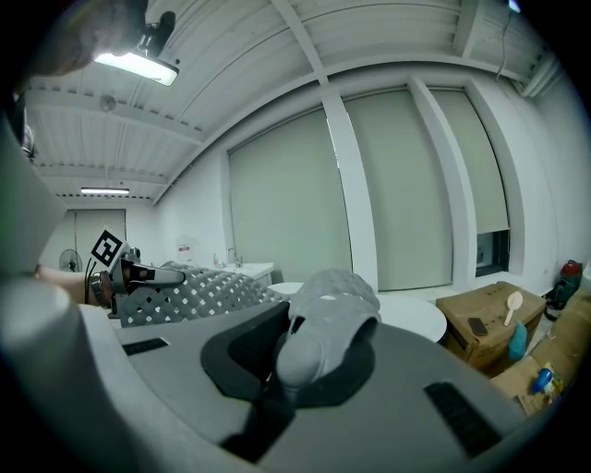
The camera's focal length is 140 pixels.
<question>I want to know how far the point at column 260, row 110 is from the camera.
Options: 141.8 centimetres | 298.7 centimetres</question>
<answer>141.8 centimetres</answer>
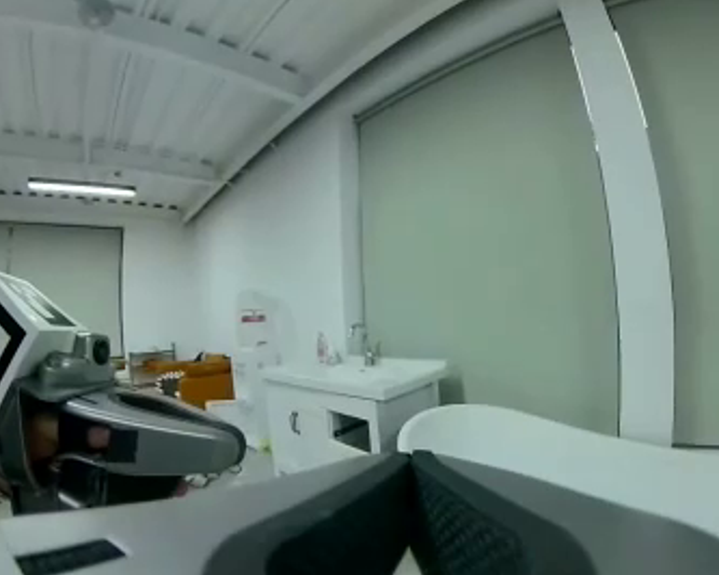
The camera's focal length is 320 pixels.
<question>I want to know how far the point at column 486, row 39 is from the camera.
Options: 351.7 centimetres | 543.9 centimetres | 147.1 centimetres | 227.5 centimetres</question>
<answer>147.1 centimetres</answer>
